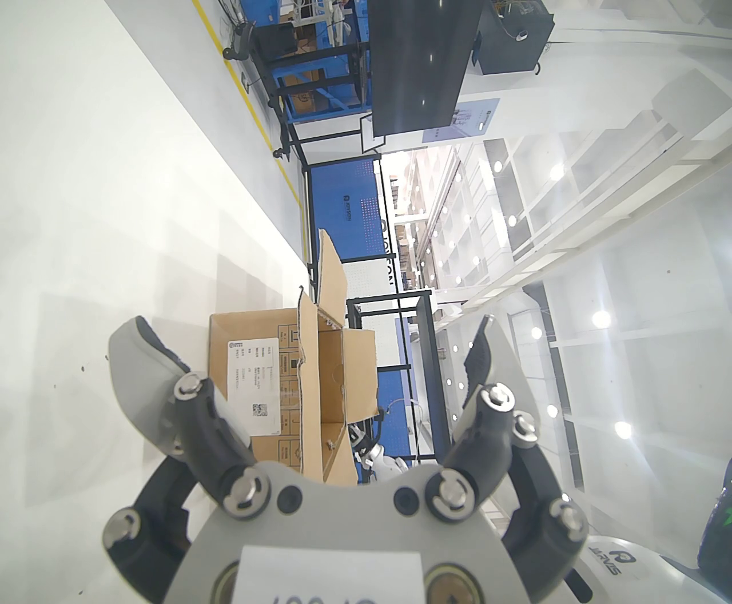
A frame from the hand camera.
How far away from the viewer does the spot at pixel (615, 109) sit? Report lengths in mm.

3057

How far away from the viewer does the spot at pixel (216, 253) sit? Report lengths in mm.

428

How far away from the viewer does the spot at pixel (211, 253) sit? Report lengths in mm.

416

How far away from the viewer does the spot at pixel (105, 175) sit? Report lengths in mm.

244

